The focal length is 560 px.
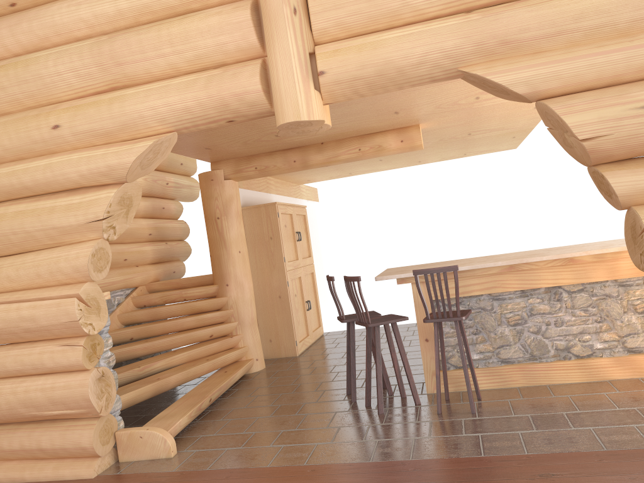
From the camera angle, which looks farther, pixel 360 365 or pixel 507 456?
pixel 360 365

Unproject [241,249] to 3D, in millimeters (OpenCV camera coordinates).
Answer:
(-1165, 122, 8040)

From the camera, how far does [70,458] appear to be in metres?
4.82

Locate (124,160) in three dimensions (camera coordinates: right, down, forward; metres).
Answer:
(-1.61, -0.66, 4.55)

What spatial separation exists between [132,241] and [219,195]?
1.43m

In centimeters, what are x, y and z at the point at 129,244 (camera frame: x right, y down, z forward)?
(-271, 4, 784)

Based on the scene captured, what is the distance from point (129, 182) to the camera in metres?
4.73

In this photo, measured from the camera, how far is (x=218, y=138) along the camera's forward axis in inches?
252

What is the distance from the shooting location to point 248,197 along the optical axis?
9.15 meters

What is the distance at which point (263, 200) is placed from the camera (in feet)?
32.5

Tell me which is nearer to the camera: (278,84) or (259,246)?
(278,84)

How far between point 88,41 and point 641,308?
549cm

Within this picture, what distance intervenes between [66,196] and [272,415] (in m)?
2.90

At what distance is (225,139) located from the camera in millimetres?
6566

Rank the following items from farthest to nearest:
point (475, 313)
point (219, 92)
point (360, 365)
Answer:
point (360, 365)
point (475, 313)
point (219, 92)

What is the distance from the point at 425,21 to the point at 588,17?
43.1 inches

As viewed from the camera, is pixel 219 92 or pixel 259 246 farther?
pixel 259 246

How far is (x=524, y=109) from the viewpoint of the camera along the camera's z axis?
286 inches

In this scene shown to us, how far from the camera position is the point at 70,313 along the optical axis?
464cm

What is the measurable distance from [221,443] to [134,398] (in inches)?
44.6

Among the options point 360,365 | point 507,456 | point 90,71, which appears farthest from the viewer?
point 360,365

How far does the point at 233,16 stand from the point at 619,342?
4577 millimetres

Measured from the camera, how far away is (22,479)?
4780 mm
